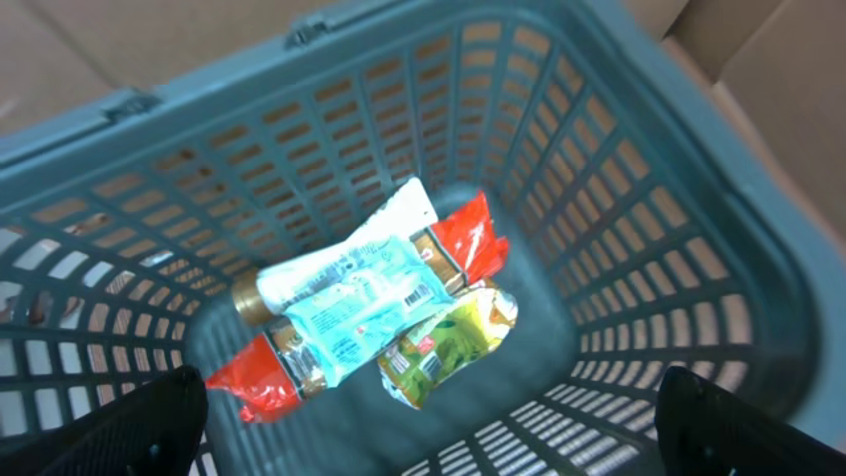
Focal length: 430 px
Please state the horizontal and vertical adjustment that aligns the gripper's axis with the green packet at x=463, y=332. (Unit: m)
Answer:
right 0.035 metres; down 0.173 metres
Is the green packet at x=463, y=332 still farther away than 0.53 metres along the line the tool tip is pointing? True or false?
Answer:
false
